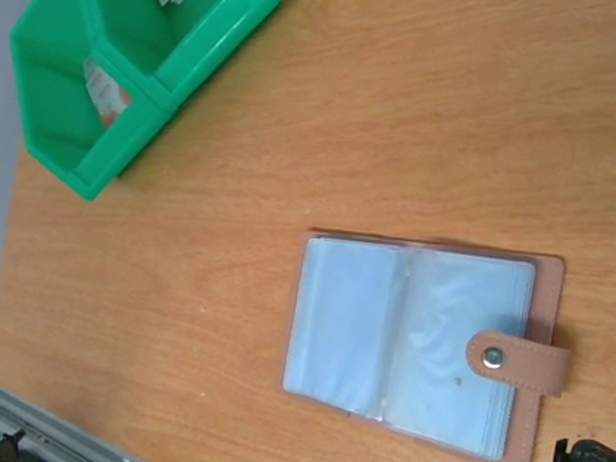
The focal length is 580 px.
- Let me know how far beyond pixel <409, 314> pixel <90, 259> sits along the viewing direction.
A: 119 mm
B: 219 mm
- B
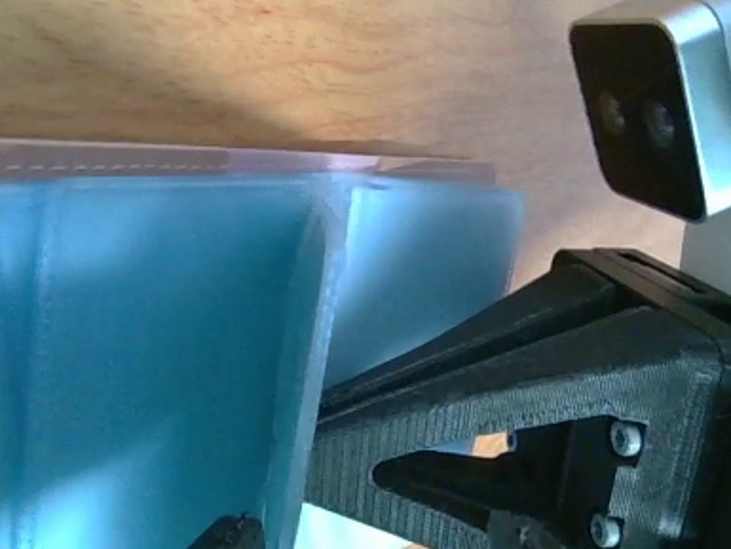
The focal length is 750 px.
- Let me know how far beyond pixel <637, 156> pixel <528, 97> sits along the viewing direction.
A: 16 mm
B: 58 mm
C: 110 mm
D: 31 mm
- B
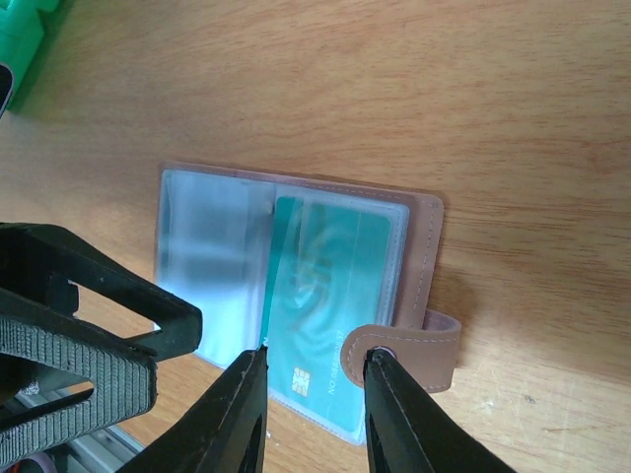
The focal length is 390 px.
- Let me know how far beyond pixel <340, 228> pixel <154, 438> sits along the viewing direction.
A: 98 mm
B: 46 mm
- A
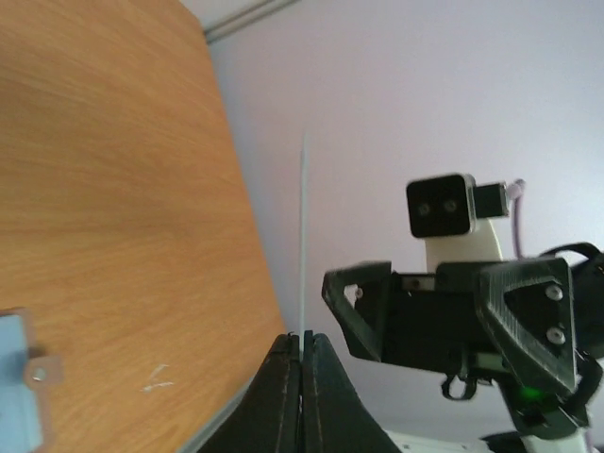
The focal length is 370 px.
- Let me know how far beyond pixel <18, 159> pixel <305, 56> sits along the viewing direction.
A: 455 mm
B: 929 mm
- A
